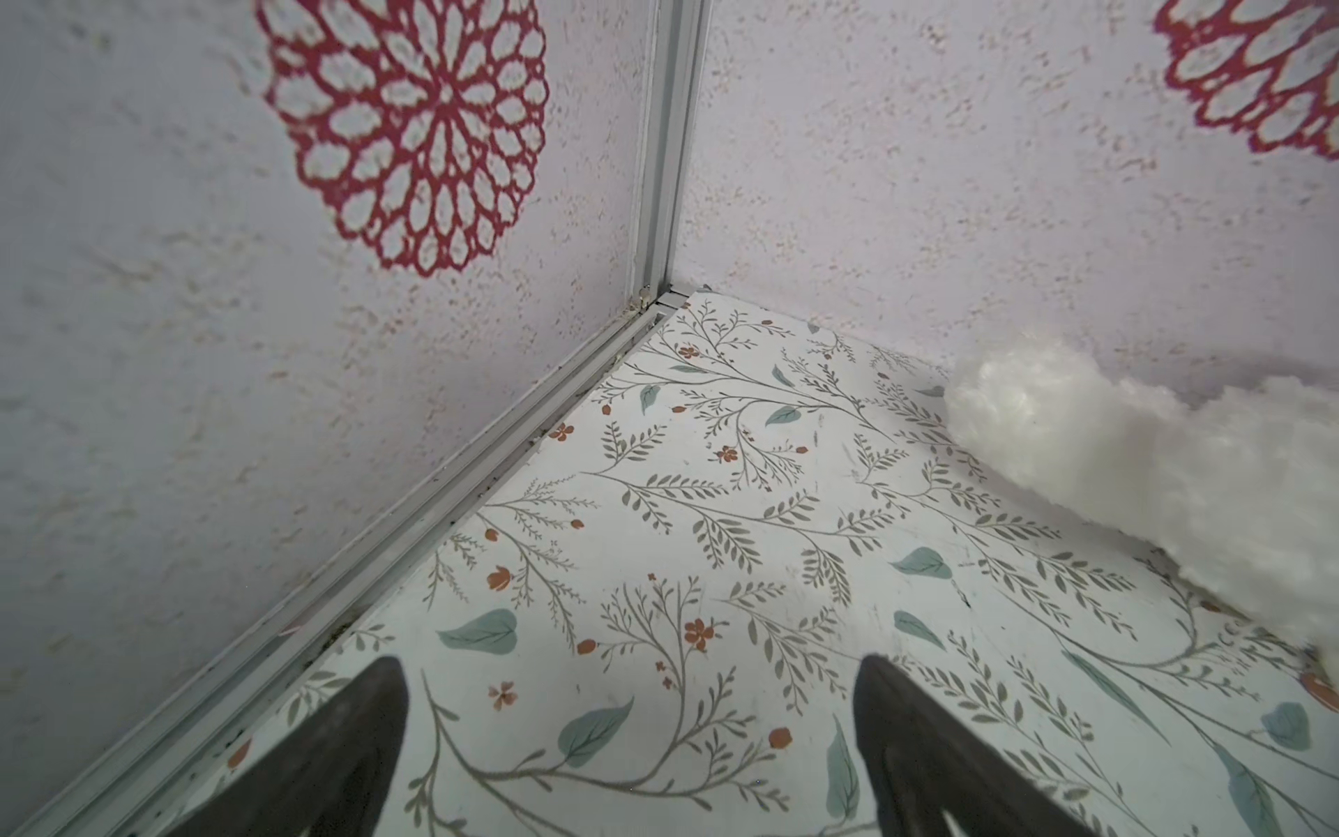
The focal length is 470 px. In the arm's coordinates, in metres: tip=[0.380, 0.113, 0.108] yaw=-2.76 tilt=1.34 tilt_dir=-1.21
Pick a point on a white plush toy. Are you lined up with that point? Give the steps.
White plush toy: pixel (1043, 420)
Where the gripper would land if lowered straight down: (616, 815)
Gap right in the picture: about 0.206 m
Gap up in the picture: about 0.136 m
Picture right, in the arm's axes = (cos(yaw), sin(yaw)) = (cos(-2.76), sin(-2.76)) = (-0.928, -0.372)
Picture up, in the arm's axes = (-sin(yaw), cos(yaw)) = (0.372, -0.928)
Move = gap right * picture right + gap up * picture up = 0.206 * (-0.928, -0.372) + 0.136 * (0.372, -0.928) = (-0.141, -0.203) m
New position = tip + move = (0.380, 0.113) + (-0.141, -0.203) = (0.239, -0.090) m
Length of the move = sqrt((-0.141)^2 + (-0.203)^2) = 0.247 m
Lined up (within 0.02 m)? 0.247 >= 0.02, so no
